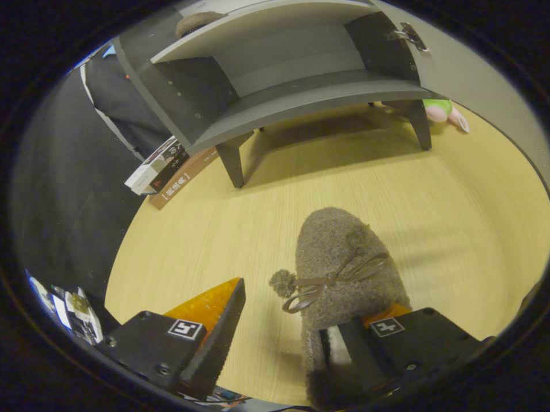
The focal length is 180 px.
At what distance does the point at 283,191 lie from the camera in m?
0.32

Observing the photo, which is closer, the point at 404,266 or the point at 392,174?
the point at 404,266

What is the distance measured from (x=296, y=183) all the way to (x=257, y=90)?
36.6cm

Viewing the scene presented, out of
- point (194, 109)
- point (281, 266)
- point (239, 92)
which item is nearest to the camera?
point (281, 266)

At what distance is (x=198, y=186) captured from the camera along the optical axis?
1.546 ft

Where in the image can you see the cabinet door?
(482, 97)

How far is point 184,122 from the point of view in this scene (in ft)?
0.81

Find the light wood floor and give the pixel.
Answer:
[471, 229]

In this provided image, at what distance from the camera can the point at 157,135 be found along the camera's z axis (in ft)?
2.18

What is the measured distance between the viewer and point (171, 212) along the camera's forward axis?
43.3 centimetres

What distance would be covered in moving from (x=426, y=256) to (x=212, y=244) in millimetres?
308

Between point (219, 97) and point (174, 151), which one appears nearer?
point (219, 97)

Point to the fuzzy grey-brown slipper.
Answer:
(345, 269)

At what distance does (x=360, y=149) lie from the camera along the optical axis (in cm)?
32.8

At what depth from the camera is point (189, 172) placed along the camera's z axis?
0.51 m

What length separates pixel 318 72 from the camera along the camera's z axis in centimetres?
36.2

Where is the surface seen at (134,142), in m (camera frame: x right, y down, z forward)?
(-0.745, -0.387, 0.694)

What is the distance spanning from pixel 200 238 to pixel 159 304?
6.62 inches

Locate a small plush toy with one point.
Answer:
(445,111)

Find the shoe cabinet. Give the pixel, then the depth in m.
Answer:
[282, 74], 0.383 m

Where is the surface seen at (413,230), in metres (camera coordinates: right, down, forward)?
(0.167, 0.033, 0.175)

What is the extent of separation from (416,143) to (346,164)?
0.18m
